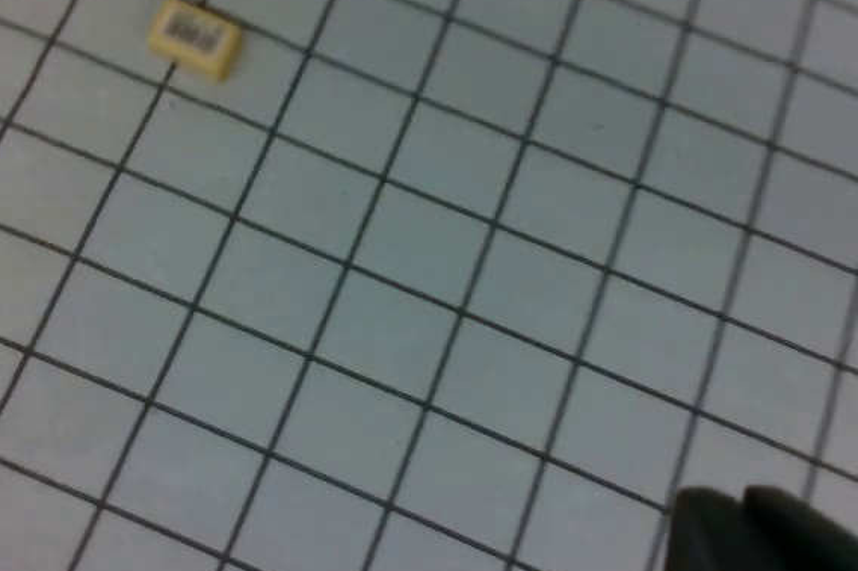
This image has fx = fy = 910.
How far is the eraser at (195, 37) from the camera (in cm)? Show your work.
Physical size ≈ 3.8 cm
Edge pixels: (154, 19), (235, 56)
Size in the image = √((235 - 154)² + (56 - 19)²) = 89 px
Distance from the camera = focal length × physical size / size in the image = 910 × 3.8 / 89 = 38.9 cm
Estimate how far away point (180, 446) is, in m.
0.36
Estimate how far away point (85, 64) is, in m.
0.39
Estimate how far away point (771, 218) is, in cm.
40.4
